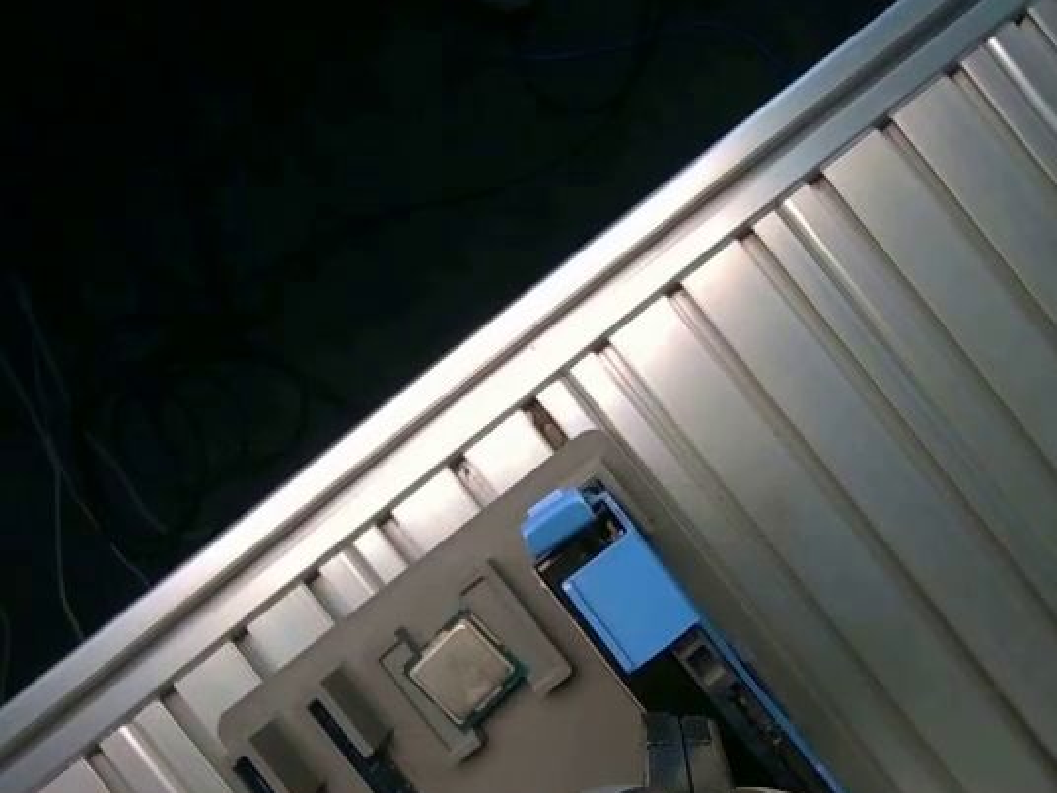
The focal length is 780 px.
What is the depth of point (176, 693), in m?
0.333
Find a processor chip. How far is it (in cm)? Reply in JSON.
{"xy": [462, 667], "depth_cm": 31.5}
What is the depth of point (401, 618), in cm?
32.4
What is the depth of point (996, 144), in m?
0.343
